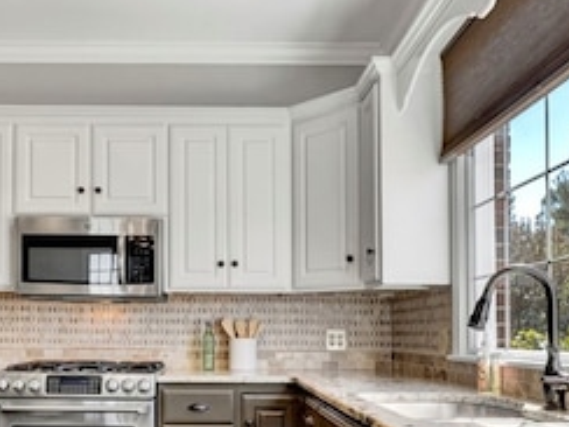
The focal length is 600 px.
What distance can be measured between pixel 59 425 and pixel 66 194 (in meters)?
1.24

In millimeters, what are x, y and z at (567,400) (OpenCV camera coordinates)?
(824, 565, 1830)

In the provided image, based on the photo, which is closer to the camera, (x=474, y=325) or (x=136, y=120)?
(x=474, y=325)

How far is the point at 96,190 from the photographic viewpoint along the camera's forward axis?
3245mm

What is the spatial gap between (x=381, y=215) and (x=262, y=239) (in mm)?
734

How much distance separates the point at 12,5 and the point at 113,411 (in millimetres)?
2066

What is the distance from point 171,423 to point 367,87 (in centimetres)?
187

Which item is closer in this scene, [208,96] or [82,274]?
[82,274]

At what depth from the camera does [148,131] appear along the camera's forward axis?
3.32 metres

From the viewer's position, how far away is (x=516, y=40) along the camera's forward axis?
223 cm

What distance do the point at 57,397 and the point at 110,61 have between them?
193 centimetres

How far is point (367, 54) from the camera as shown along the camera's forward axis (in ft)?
12.1

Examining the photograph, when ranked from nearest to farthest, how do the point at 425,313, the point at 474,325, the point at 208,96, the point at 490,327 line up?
the point at 474,325 < the point at 490,327 < the point at 425,313 < the point at 208,96

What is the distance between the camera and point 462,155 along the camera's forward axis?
2.83 m

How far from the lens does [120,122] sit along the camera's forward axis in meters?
3.31

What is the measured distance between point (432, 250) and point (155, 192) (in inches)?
57.4

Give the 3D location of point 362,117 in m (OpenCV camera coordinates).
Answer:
(0.36, -0.43, 3.16)

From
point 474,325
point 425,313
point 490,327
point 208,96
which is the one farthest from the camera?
point 208,96

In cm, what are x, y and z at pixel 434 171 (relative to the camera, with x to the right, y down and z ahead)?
(66, -16, 291)

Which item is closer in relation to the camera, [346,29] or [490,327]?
[490,327]

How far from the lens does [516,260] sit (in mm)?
2455

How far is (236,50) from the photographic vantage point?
3610 mm

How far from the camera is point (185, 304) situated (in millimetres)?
3476
